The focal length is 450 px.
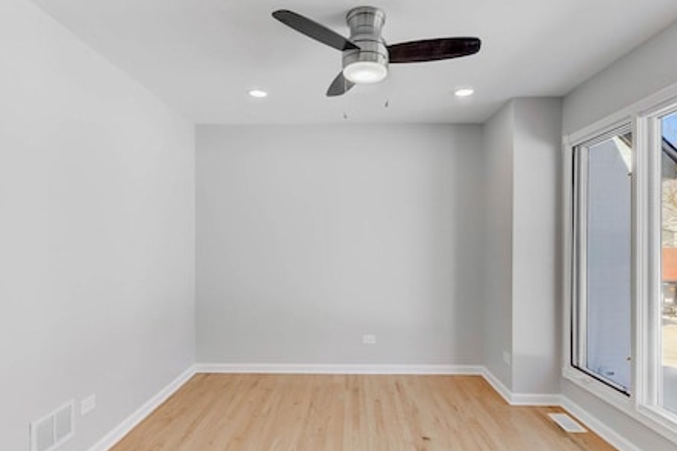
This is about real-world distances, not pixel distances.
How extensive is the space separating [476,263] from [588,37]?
250 centimetres

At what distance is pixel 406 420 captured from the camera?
11.3 feet

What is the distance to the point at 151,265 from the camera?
148 inches

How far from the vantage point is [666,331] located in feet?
8.86

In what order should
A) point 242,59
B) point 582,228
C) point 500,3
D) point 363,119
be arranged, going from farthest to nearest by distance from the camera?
point 363,119, point 582,228, point 242,59, point 500,3

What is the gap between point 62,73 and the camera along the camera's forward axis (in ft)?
8.46

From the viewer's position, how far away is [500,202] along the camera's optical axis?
4.14 m

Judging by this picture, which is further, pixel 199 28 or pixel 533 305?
pixel 533 305

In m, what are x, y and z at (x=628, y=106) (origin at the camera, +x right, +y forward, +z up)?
(1.89, 2.92, 0.77)

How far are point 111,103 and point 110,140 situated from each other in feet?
0.83

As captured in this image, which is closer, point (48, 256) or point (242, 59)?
point (48, 256)

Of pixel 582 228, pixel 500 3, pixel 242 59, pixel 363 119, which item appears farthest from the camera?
pixel 363 119

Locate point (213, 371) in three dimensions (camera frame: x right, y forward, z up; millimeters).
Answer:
(-1330, 4714, -1554)

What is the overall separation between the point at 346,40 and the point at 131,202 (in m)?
2.09

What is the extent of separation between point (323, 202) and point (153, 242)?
5.78 feet

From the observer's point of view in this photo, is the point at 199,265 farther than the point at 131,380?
Yes

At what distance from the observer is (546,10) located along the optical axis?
240 cm

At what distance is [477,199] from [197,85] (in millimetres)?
2926

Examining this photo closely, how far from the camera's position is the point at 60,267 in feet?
8.31

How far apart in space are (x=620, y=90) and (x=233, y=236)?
3.64 metres

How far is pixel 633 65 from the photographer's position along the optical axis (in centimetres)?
288

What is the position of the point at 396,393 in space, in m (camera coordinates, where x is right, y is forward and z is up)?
(0.53, 4.09, -1.56)

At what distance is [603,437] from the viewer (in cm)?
309
